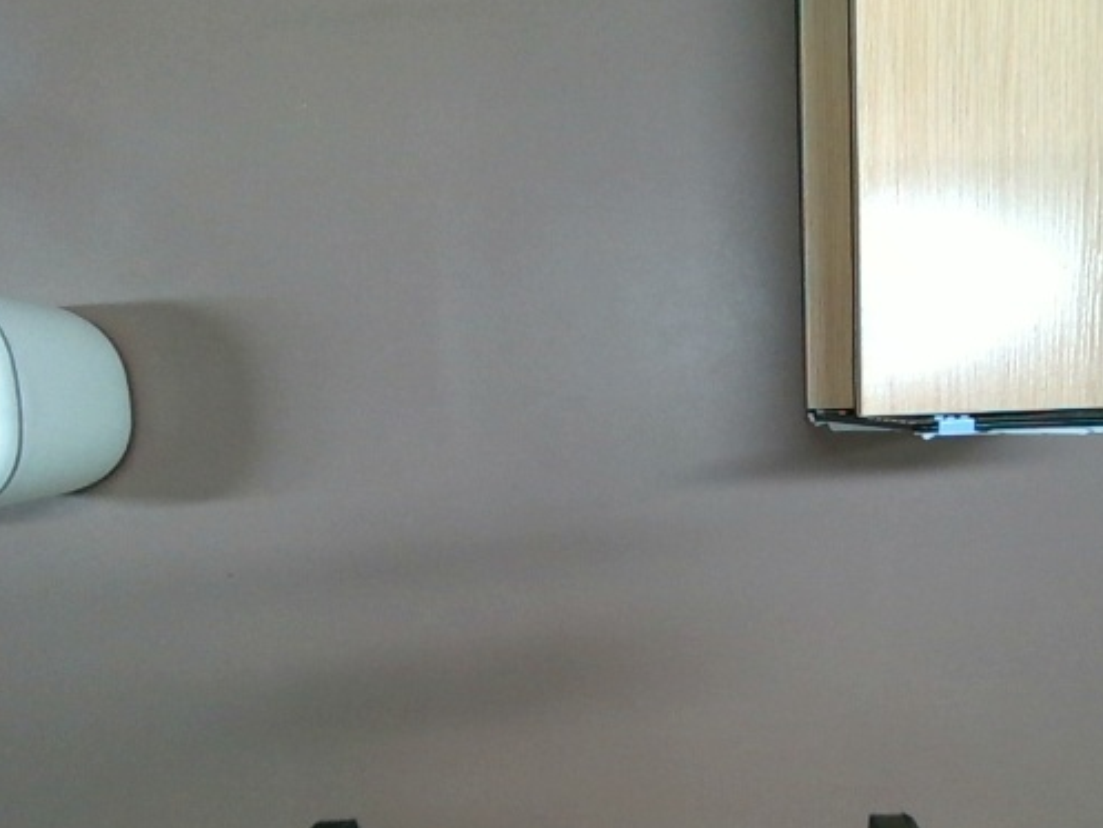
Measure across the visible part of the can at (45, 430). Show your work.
True size ≈ 11.8 cm
Opposite edges: (45, 307), (45, 498)
Size in the image = 498 − 307 = 191 px
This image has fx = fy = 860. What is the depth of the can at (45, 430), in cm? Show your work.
Distance from the camera = focal length × true size ÷ size in the image = 860 × 11.8 ÷ 191 = 53.1 cm
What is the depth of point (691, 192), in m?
0.59
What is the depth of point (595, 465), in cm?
61.3
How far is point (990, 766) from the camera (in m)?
0.65
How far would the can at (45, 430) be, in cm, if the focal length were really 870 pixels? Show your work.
Distance from the camera = focal length × true size ÷ size in the image = 870 × 11.8 ÷ 191 = 53.7 cm
